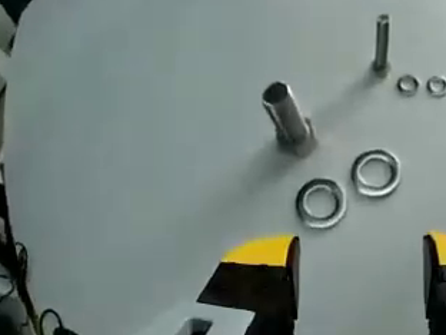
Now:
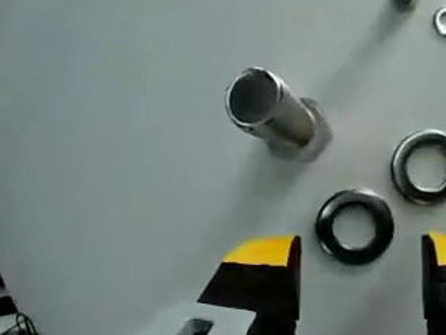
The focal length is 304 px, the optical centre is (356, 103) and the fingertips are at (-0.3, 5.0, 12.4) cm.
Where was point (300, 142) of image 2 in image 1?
[296, 141]
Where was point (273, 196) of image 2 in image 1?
[267, 183]
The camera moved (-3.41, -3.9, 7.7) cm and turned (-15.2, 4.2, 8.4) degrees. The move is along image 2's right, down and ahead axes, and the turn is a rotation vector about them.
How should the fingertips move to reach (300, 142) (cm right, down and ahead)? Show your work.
In image 1: (296, 141)
Lens distortion: small
With the camera's turn undone = (296, 141) rotated by (15.2, -4.2, -8.4) degrees = (273, 70)
Disparity in y = 70 - 142 = -72 px
Pixels from centre = 70 - 103 = -33 px
Depth = (focal length * move down - pixels from centre * move ahead) / disparity = (304 * (-3.9) - (-33) * 7.7) / (-72) = (-1185.6 - (-254.1)) / (-72) = -931.5 / (-72) = 12.9 cm
Right of the camera = (x - centre x) * depth / focal length = (300 - 356) * 12.9 / 304 = -2.4 cm
Down from the camera = (y - centre y) * depth / focal length = (142 - 103) * 12.9 / 304 = 1.7 cm
From the fingertips = (right, down, depth) - fingertips = (-2.4, 1.7, 12.9) - (-0.3, 5.0, 12.4) = (-2.1, -3.3, 0.5) cm
Between the fingers? no
